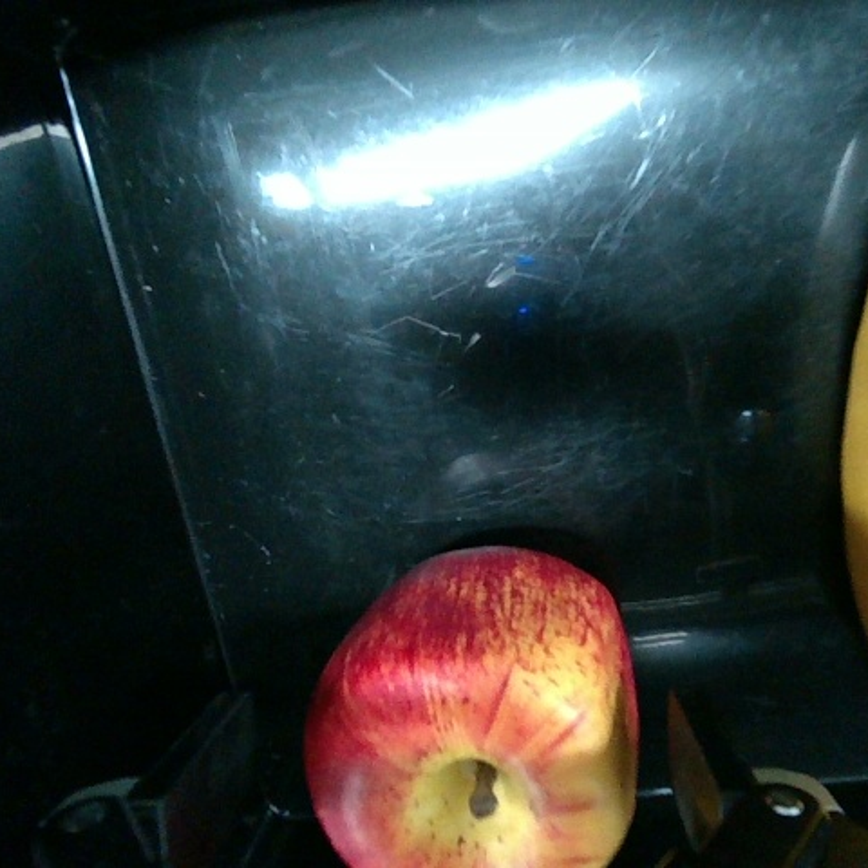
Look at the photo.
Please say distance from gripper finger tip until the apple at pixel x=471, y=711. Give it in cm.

~4.0 cm

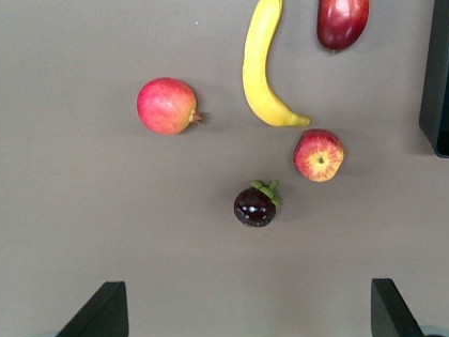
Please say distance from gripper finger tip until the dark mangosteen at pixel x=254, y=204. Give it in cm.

~41.4 cm

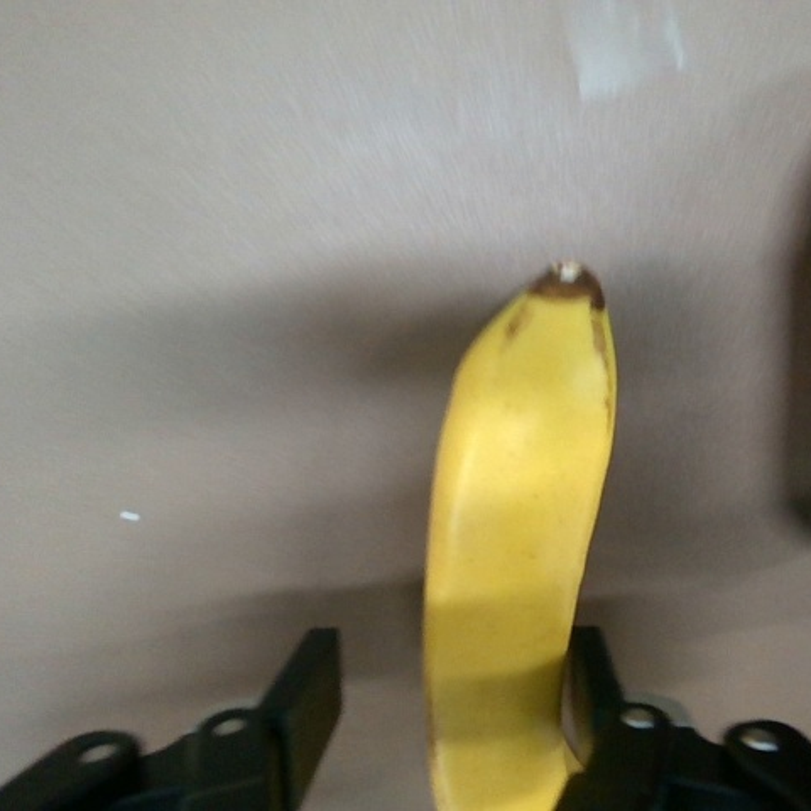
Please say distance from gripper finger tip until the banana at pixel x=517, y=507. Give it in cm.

~6.0 cm

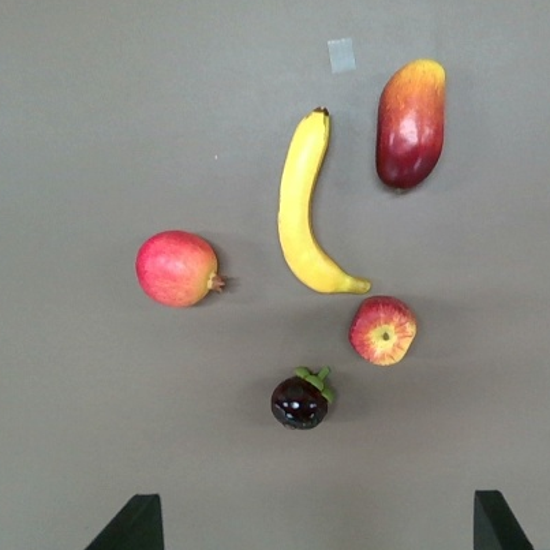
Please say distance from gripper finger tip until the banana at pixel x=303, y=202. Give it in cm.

~39.4 cm

